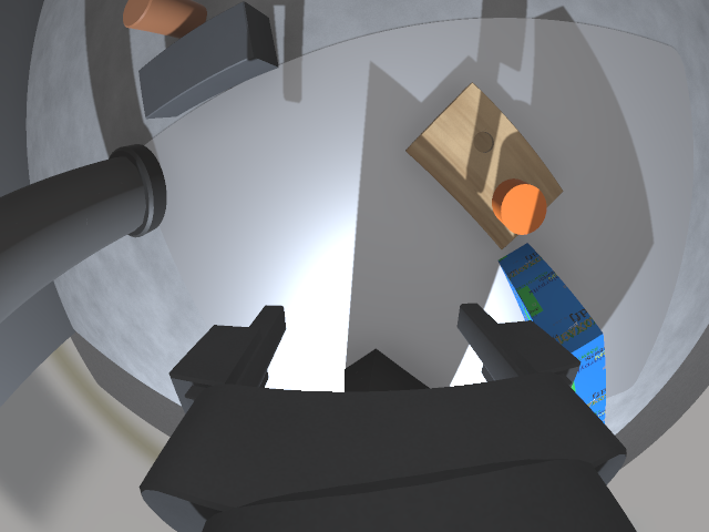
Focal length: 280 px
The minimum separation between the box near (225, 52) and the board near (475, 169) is 10 centimetres.
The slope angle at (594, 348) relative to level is 0 degrees.
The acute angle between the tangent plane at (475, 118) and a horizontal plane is 0 degrees.
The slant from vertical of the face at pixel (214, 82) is 1 degree.
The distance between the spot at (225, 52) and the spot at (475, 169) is 16 centimetres.
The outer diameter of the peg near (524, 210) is 3 centimetres.
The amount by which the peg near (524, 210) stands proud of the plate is 2 centimetres.
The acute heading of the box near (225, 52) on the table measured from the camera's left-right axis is 11 degrees.
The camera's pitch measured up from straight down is 29 degrees.
